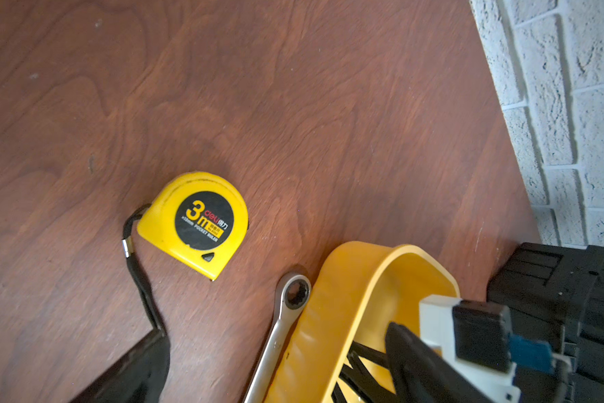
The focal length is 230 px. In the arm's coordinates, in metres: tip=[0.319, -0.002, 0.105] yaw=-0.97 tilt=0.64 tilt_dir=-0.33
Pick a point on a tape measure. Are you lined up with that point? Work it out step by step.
Tape measure: at (194, 221)
Where the gripper would land if lowered straight down: (219, 259)
Error right in the image ≈ -0.021 m
Error up in the image ≈ 0.034 m
Image right, in the arm's axes = (cos(yaw), sin(yaw)) = (cos(-0.97), sin(-0.97)) = (0.565, -0.825)
Image up, in the arm's axes = (-sin(yaw), cos(yaw)) = (0.825, 0.565)
Move = error right * image right + error up * image up = -0.021 * (0.565, -0.825) + 0.034 * (0.825, 0.565) = (0.016, 0.037) m
New position = tip + move = (0.319, -0.002) + (0.016, 0.037) = (0.335, 0.035) m
Length of the move = sqrt(0.016^2 + 0.037^2) = 0.040 m
Lined up (within 0.02 m)? 0.040 >= 0.02, so no
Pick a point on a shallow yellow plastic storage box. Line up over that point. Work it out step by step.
Shallow yellow plastic storage box: at (372, 284)
Where the gripper would land if lowered straight down: (219, 259)
Error right in the image ≈ 0.094 m
Error up in the image ≈ -0.016 m
Image right, in the arm's axes = (cos(yaw), sin(yaw)) = (cos(-0.97), sin(-0.97)) = (0.565, -0.825)
Image up, in the arm's axes = (-sin(yaw), cos(yaw)) = (0.825, 0.565)
Move = error right * image right + error up * image up = 0.094 * (0.565, -0.825) + (-0.016) * (0.825, 0.565) = (0.040, -0.087) m
New position = tip + move = (0.319, -0.002) + (0.040, -0.087) = (0.359, -0.089) m
Length of the move = sqrt(0.040^2 + (-0.087)^2) = 0.096 m
Already lined up (within 0.02 m)? 0.096 >= 0.02, so no
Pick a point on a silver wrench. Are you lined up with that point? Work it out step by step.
Silver wrench: at (292, 290)
Where the gripper would land if lowered straight down: (219, 259)
Error right in the image ≈ 0.066 m
Error up in the image ≈ -0.039 m
Image right, in the arm's axes = (cos(yaw), sin(yaw)) = (cos(-0.97), sin(-0.97)) = (0.565, -0.825)
Image up, in the arm's axes = (-sin(yaw), cos(yaw)) = (0.825, 0.565)
Move = error right * image right + error up * image up = 0.066 * (0.565, -0.825) + (-0.039) * (0.825, 0.565) = (0.005, -0.076) m
New position = tip + move = (0.319, -0.002) + (0.005, -0.076) = (0.324, -0.078) m
Length of the move = sqrt(0.005^2 + (-0.076)^2) = 0.076 m
Lined up (within 0.02 m)? 0.076 >= 0.02, so no
